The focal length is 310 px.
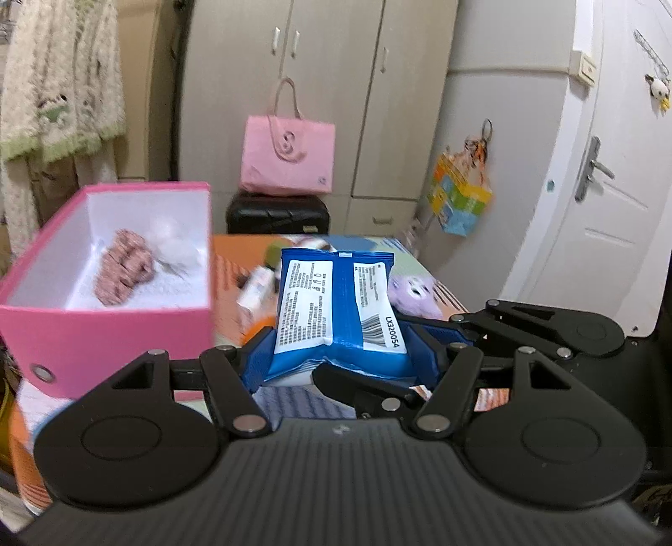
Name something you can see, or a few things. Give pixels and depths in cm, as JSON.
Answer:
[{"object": "patterned cloth", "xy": [448, 297], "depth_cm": 47.0}, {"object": "blue wipes pack", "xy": [336, 303], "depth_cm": 16.2}, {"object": "door", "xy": [596, 210], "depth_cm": 80.7}, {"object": "open pink box", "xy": [106, 315], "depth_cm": 16.7}, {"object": "black case", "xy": [277, 214], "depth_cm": 101.3}, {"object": "pink tote", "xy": [289, 156], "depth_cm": 102.3}]

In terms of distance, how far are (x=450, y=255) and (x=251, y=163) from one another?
82.8cm

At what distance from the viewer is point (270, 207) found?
1.02 meters

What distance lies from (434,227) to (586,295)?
0.75 meters

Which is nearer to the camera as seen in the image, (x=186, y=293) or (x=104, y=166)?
(x=186, y=293)

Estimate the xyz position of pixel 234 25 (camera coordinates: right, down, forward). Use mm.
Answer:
(-365, -809, 819)

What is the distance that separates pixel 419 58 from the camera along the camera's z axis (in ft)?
3.52

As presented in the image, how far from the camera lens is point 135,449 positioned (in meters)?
0.04

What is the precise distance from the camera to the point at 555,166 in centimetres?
71.8

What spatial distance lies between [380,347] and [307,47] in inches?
44.98

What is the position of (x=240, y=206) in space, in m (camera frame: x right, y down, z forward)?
(-0.330, -0.177, 1.003)

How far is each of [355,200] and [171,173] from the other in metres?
0.85

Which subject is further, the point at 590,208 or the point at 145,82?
the point at 145,82

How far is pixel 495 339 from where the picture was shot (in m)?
0.15

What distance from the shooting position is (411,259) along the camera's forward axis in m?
0.56

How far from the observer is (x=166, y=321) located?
0.19 meters

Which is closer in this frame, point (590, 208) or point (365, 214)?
point (590, 208)

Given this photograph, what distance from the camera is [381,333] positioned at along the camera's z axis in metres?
0.15
